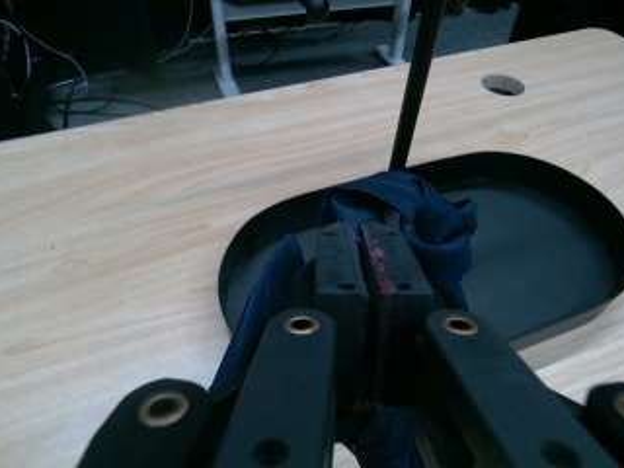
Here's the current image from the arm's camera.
**Compare the spot at (587, 34) with the spot at (43, 170): which one is closer to the camera?**
The spot at (43, 170).

**I need to know which of the spot at (199, 96) and the spot at (517, 291) is farther from the camera.**
The spot at (199, 96).

**Say the depth of the spot at (373, 96). No need to be exact.**
464 mm.

